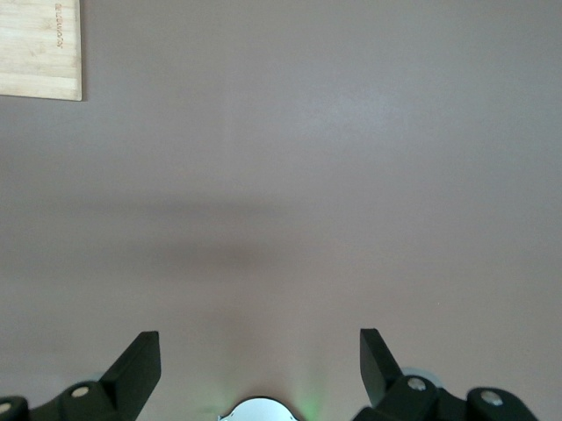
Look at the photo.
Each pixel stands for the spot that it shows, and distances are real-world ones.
How far does point (349, 188) sit from point (85, 334)? A rough figure will do.
=> 0.62 metres
Point to the board, then give the depth in metres.
=> (39, 48), 0.59 metres
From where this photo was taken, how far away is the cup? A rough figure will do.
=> Not found
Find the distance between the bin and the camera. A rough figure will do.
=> Bin not found
